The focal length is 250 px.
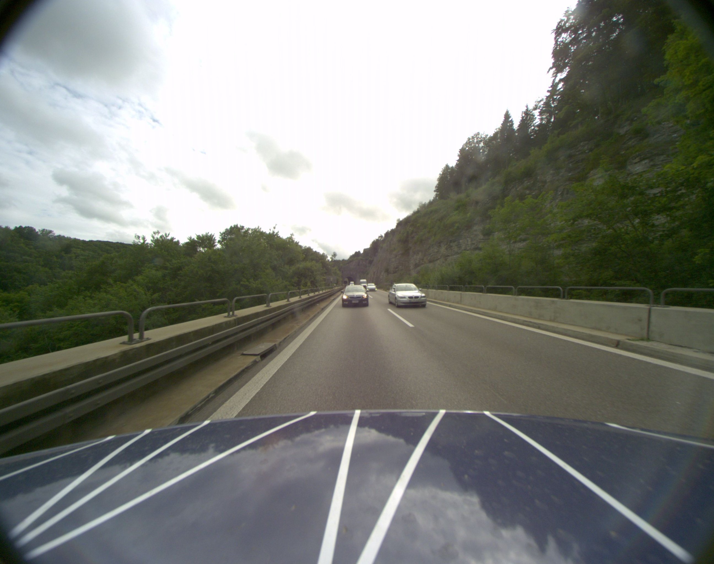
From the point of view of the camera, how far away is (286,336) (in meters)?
7.69

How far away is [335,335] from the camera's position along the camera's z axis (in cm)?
818

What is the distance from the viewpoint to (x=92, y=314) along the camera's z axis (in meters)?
22.1

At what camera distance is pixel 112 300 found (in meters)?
26.5

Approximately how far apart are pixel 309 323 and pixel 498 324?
7.28 m

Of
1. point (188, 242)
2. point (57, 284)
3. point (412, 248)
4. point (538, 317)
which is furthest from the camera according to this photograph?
point (412, 248)

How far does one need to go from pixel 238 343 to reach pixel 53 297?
40.2m

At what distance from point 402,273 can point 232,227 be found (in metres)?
46.1

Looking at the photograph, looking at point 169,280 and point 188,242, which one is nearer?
point 169,280

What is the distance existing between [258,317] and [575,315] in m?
8.85

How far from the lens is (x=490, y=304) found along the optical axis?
1170 centimetres

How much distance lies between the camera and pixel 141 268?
107ft

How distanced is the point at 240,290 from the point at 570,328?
2946 centimetres

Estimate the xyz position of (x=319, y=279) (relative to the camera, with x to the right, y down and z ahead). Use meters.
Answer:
(-7.69, -0.97, 48.94)

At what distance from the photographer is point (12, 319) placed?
2550 centimetres

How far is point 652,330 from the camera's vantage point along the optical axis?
17.3 feet

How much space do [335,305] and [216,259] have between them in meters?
18.2

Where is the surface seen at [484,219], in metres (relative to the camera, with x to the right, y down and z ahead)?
(24.78, -12.70, 49.20)

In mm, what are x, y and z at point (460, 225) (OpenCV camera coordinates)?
(22237, -12788, 54493)

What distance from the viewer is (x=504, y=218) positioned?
916 inches

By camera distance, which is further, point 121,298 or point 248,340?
point 121,298

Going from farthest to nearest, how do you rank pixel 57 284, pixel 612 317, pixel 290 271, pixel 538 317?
pixel 290 271, pixel 57 284, pixel 538 317, pixel 612 317

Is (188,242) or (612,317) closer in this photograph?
(612,317)
